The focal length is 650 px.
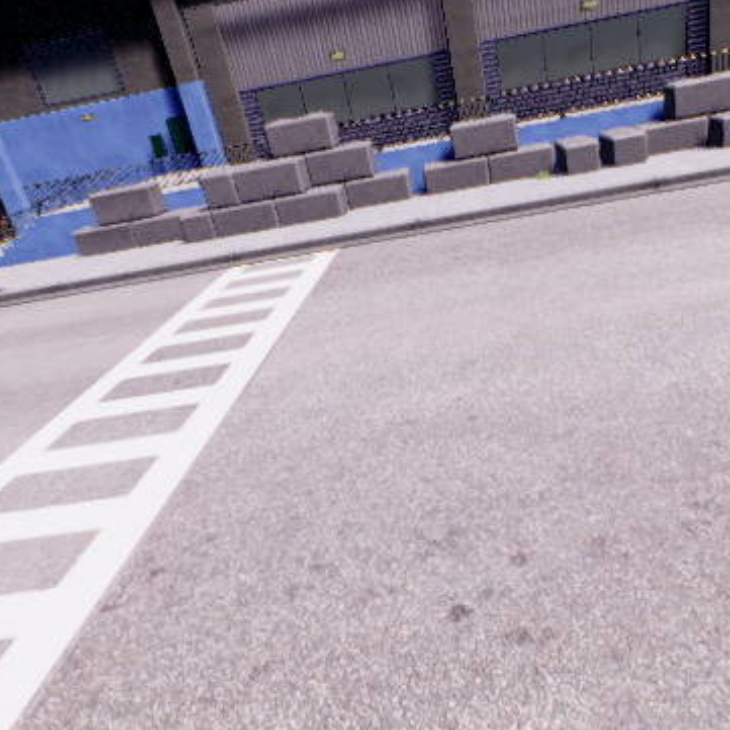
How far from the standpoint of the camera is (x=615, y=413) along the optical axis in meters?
6.42

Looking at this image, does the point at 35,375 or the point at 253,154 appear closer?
the point at 35,375

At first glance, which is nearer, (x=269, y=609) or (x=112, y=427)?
(x=269, y=609)

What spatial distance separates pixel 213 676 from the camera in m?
4.52

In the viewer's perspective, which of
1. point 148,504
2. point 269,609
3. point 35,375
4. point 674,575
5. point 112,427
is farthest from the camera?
point 35,375

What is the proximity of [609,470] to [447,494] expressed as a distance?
1477 mm

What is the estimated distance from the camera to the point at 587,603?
4236 mm

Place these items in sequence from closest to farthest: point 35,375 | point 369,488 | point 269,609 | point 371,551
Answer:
1. point 269,609
2. point 371,551
3. point 369,488
4. point 35,375

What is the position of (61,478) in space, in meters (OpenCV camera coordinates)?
(-3.51, 1.36, 8.04)

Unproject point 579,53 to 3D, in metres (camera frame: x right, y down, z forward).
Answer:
(6.95, -9.94, 20.55)

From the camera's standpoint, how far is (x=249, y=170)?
19680mm

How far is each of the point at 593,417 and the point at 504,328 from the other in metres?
3.06

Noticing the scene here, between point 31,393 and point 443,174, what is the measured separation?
43.4 feet

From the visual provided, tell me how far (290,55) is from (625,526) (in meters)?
20.7

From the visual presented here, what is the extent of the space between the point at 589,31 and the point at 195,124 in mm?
17935

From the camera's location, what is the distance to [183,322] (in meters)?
13.4

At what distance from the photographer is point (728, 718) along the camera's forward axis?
3.24 m

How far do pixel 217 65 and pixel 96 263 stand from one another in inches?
295

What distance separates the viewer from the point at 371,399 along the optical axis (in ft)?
26.6

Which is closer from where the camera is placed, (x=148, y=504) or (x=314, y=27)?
(x=148, y=504)

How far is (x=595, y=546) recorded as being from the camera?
15.5 ft

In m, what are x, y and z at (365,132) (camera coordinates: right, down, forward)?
(0.12, -7.28, 20.89)

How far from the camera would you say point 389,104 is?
72.1 feet
